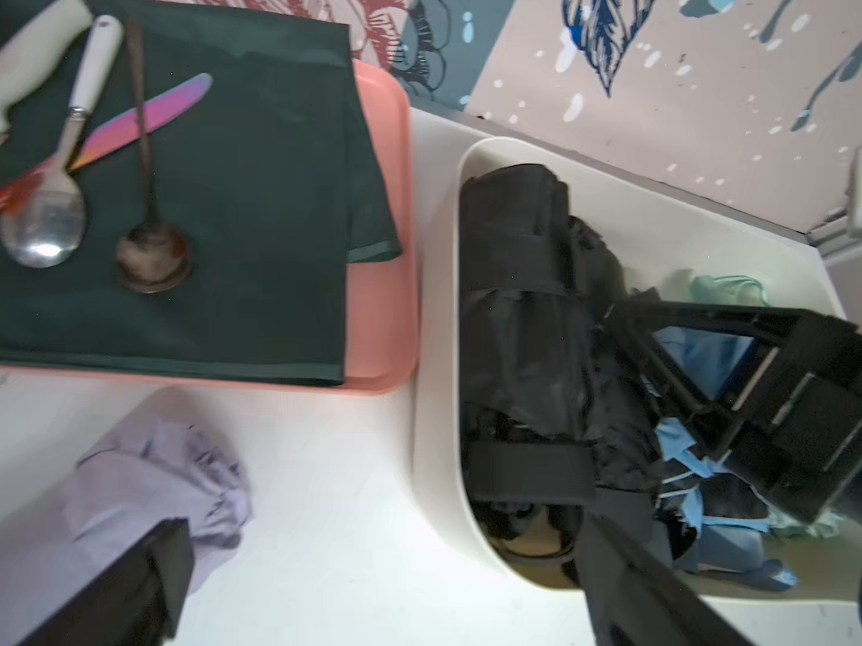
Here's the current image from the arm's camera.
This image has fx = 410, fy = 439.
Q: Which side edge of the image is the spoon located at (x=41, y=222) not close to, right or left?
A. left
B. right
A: B
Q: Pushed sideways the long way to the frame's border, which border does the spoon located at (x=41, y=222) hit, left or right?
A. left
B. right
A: B
